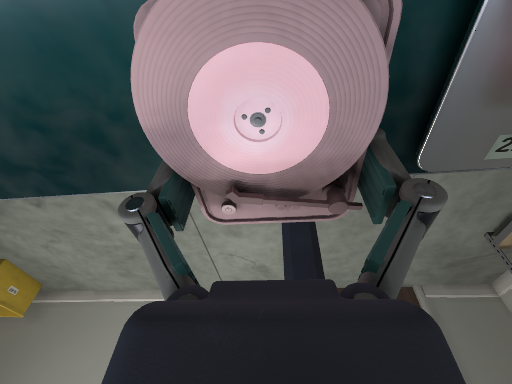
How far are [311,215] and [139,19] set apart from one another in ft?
0.389

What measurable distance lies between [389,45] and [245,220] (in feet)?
0.350

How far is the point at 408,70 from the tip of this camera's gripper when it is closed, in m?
0.132

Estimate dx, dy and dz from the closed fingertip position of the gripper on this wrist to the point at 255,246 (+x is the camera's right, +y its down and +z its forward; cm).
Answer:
(-1.2, 40.0, 158.9)

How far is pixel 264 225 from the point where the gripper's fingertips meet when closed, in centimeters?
143.7

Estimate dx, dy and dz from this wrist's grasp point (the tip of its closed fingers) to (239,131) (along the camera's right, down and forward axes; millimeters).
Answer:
(-15, -5, -38)

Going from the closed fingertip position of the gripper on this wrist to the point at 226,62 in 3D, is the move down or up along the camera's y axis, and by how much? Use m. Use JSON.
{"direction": "up", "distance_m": 0.022}

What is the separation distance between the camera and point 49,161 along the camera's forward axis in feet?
0.831

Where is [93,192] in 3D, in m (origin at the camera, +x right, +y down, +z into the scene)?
(-0.187, 0.001, 0.284)

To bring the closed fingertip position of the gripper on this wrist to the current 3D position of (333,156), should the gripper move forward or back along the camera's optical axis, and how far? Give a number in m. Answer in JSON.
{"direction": "back", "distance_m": 0.031}

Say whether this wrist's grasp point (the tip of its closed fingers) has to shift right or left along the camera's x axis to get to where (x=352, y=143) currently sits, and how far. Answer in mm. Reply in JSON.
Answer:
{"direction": "right", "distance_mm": 30}

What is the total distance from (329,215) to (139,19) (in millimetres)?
124

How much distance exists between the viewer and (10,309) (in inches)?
78.65

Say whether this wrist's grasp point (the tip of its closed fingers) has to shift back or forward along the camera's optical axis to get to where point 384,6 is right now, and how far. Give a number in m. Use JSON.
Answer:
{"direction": "back", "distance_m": 0.060}

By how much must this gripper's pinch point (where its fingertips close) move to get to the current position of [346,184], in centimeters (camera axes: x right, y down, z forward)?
(3.7, 1.5, -1.0)

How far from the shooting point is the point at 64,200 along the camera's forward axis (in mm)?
1450

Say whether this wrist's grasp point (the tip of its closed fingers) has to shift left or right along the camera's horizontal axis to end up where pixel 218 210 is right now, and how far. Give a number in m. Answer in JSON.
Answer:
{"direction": "left", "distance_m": 0.031}

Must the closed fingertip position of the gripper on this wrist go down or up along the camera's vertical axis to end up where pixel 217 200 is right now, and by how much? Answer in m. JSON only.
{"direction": "down", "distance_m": 0.024}

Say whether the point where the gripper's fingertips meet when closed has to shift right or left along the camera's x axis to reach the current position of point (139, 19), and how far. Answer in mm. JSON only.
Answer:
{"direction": "left", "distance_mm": 46}

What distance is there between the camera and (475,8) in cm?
15.4
